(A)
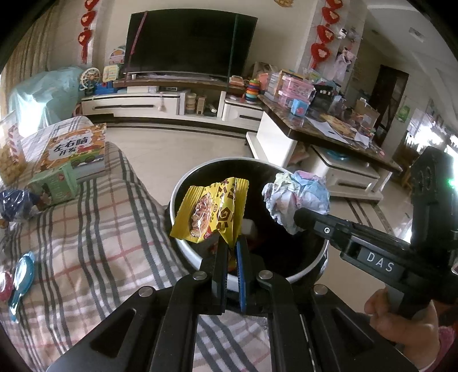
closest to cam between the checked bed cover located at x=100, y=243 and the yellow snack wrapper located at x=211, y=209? yellow snack wrapper
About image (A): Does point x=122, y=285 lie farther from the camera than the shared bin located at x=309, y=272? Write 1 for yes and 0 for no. 0
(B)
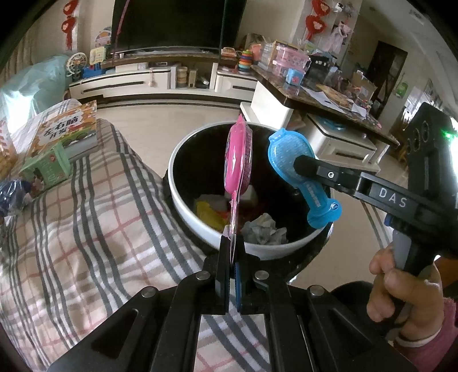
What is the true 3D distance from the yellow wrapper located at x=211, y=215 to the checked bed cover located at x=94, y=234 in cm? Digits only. 14.2
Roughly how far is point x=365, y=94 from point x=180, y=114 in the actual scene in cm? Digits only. 175.4
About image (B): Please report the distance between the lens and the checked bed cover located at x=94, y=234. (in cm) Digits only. 13.0
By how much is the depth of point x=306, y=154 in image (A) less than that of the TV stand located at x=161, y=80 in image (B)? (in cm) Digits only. 18.3
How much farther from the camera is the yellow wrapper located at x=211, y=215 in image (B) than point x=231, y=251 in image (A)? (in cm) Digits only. 11.6
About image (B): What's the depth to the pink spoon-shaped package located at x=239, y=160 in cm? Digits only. 10.7
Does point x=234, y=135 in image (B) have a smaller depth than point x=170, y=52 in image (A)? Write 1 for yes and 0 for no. 1
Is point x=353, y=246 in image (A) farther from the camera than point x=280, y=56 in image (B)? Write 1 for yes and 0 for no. 0
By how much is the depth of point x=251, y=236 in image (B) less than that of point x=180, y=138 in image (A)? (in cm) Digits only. 117.2
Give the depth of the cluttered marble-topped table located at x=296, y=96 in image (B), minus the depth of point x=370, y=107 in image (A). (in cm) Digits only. -48.8
